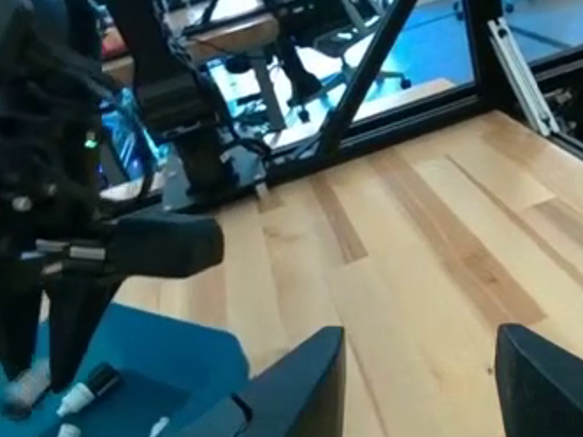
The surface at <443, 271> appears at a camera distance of 44.6 cm.
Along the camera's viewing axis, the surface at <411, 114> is 71.8 cm out.
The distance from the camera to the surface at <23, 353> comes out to 33.2 cm.
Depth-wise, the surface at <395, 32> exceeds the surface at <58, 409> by 21.0 cm.
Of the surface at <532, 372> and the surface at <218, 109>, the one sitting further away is the surface at <218, 109>.
